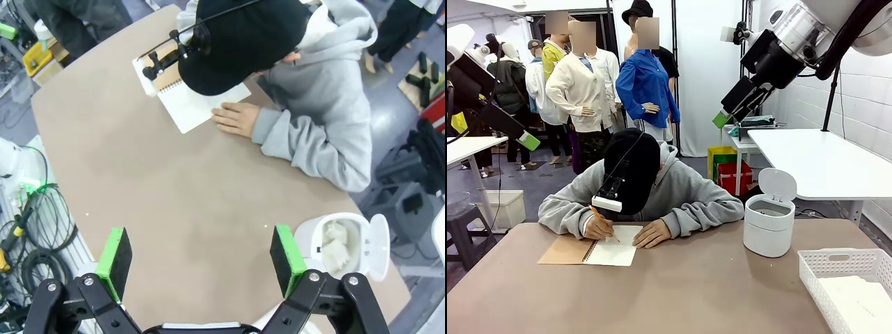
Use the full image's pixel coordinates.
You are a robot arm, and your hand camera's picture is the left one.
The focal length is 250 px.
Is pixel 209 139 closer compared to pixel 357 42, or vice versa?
pixel 357 42

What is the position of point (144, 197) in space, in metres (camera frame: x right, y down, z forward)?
(-0.183, 0.059, 0.574)

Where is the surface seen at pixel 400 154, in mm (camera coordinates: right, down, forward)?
(1227, -124, 1432)

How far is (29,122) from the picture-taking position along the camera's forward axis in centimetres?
160.8

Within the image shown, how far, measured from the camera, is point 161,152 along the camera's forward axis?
60.1 centimetres

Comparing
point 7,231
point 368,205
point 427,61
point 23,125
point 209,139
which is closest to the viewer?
point 209,139

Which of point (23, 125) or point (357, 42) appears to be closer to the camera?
point (357, 42)

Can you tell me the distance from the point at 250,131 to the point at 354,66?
0.924 ft

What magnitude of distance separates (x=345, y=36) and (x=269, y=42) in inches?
9.53

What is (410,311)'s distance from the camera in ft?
4.053

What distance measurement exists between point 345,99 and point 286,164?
0.205 m

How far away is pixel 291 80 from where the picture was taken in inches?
23.28

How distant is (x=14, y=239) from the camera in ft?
2.067

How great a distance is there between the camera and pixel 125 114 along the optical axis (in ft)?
2.063

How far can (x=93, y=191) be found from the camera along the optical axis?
0.580m

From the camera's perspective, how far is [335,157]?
0.507 metres

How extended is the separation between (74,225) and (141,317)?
38.7 cm

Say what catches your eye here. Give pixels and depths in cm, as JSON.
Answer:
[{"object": "open white bin", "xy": [361, 261], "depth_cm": 41.1}]
